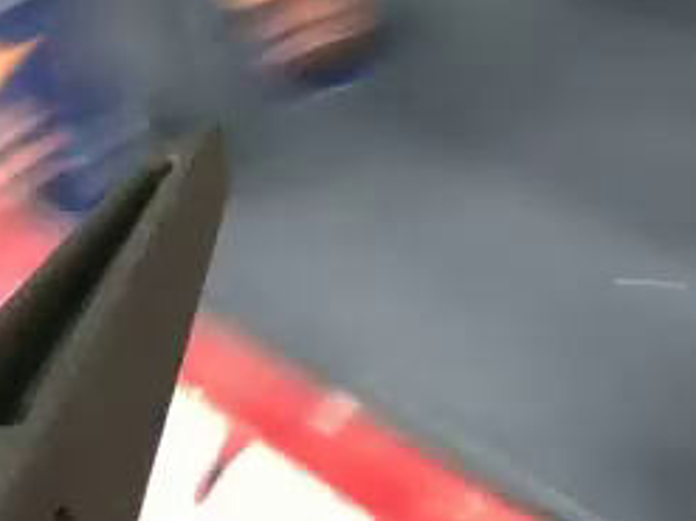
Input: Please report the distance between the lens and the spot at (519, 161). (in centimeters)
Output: 44 cm.
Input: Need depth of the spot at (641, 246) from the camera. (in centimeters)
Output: 39 cm.
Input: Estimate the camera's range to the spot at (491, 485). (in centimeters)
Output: 33 cm.
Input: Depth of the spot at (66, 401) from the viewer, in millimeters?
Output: 86 mm.
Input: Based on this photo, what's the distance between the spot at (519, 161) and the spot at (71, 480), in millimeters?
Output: 370 mm.
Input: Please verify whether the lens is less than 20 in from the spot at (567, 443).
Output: Yes.
